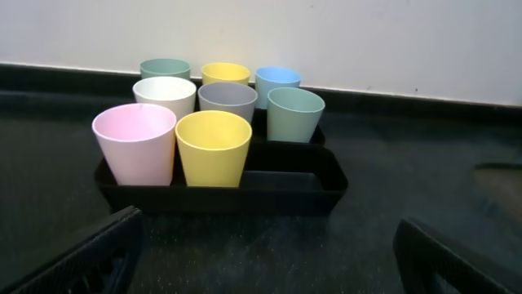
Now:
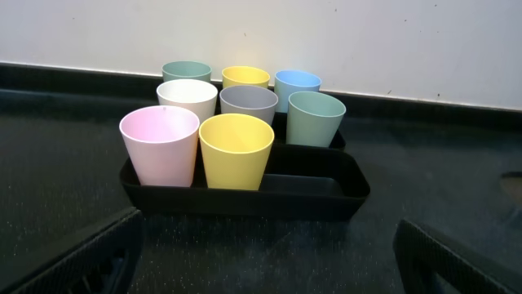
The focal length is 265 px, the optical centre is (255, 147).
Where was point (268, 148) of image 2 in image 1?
[246, 144]
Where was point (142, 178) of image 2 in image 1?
[118, 178]
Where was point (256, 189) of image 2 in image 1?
[236, 185]
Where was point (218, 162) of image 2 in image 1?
[196, 159]
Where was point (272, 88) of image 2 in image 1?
[253, 85]
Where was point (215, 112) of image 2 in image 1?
[194, 109]
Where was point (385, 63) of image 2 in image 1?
[364, 59]
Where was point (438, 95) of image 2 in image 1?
[416, 90]
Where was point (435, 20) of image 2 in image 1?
[411, 16]
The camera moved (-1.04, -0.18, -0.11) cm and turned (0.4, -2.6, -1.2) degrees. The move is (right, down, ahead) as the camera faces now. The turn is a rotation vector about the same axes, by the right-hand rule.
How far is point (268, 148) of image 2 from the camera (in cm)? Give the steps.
Same point in image 1: (246, 144)
Lens distortion: small
Without the rotation = (246, 144) rotated by (-0.4, 2.6, 1.2) degrees = (258, 146)
Disparity in x = 258 − 268 = -10 px
Pixels from centre = 258 − 255 = 3 px
Depth = (focal length × move right − pixels from centre × move ahead) / disparity = (265 × (-1.04) − 3 × (-0.11)) / (-10) = (-275.6 − (-0.33)) / (-10) = -275.27 / (-10) = 27.5 cm
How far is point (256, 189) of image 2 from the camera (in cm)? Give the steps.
Same point in image 1: (236, 185)
Lens distortion: small
Without the rotation = (236, 185) rotated by (-0.4, 2.6, 1.2) degrees = (247, 187)
Disparity in x = 247 − 256 = -9 px, too small to triangulate
Depth by eye ≈ 30.0 cm
